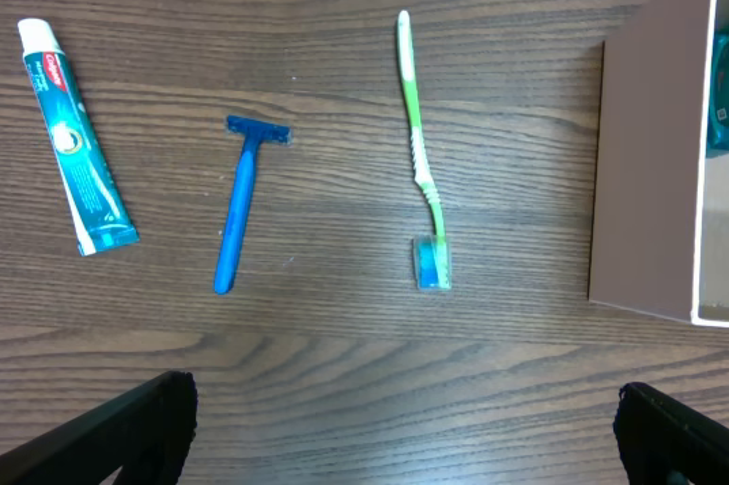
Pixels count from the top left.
From the camera's view, which way would the blue razor at (259, 131) have to be slid to move it toward the gripper, right or left?
Answer: right
Cutting the photo along a vertical line between the green toothbrush at (431, 245) and the blue razor at (259, 131), which half, left or right, would the green toothbrush at (431, 245) end up in?
Answer: right
